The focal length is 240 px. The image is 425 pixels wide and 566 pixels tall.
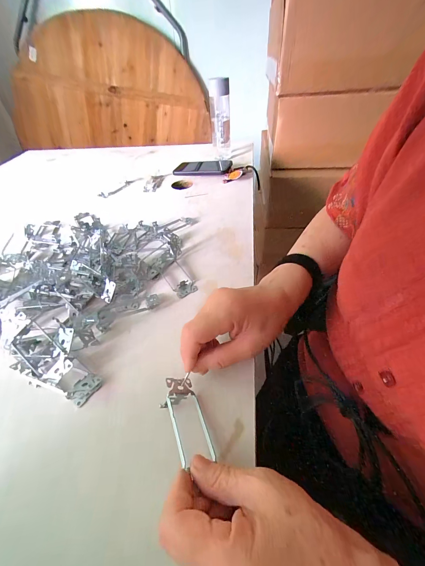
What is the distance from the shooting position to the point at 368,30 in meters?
0.73

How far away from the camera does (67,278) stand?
0.36 metres

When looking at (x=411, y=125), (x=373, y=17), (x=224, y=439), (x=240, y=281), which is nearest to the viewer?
(x=411, y=125)

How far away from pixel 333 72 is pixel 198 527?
107.5 cm

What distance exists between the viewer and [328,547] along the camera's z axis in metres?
0.15

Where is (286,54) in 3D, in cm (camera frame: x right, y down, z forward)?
(18.5, -57.5, 61.4)

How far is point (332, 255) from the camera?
32.3cm

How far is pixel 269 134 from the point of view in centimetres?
101.7

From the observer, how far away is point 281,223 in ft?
3.24

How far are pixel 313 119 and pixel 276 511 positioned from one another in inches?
40.48

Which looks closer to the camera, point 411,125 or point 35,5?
point 411,125

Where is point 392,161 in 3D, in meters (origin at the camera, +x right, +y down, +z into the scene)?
(0.161, -0.109, 0.219)

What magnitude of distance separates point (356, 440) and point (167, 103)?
5.148 feet

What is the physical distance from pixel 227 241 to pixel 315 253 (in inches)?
8.03

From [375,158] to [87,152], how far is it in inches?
38.27

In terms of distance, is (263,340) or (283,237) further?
(283,237)

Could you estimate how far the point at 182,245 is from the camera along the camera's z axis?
1.549 feet

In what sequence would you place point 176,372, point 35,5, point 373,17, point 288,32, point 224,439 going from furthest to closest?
point 35,5 → point 373,17 → point 288,32 → point 176,372 → point 224,439

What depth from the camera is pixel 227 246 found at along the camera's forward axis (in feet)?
1.58

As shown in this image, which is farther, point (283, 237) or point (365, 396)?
point (283, 237)

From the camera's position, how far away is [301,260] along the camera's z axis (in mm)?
322

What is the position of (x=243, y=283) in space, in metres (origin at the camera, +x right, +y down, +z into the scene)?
(0.052, 0.000, 0.402)
